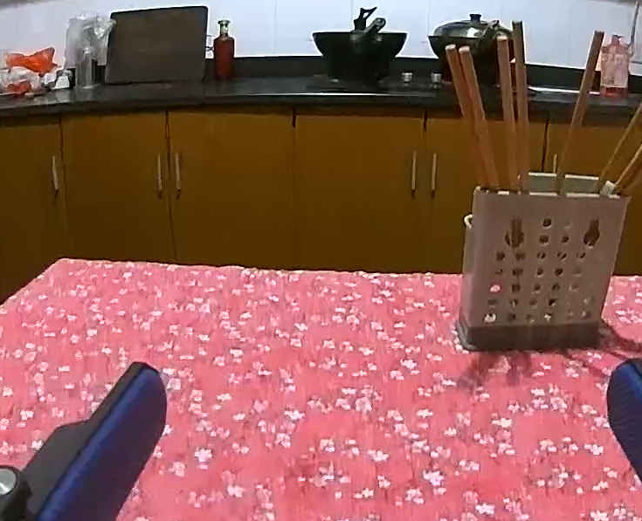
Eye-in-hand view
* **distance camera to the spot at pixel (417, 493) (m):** 0.292
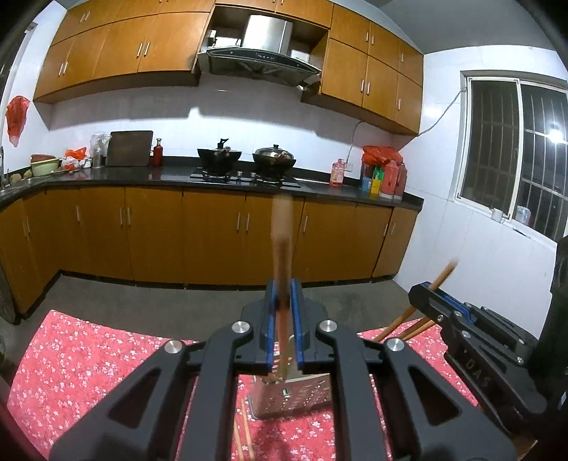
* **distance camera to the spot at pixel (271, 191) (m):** 1.299
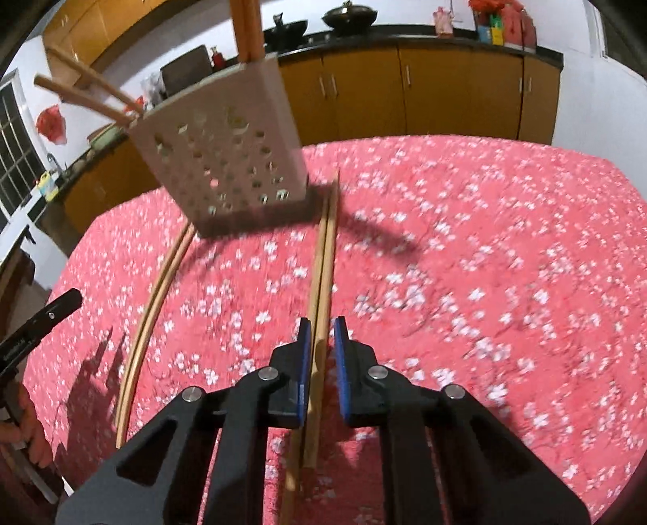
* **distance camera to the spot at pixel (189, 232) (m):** 0.250
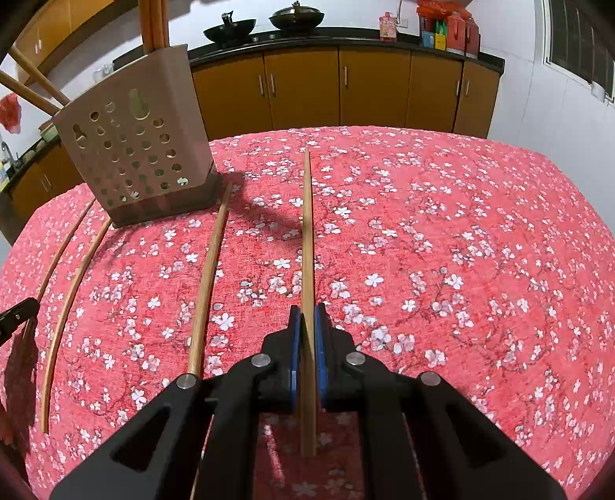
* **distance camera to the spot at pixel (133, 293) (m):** 0.144
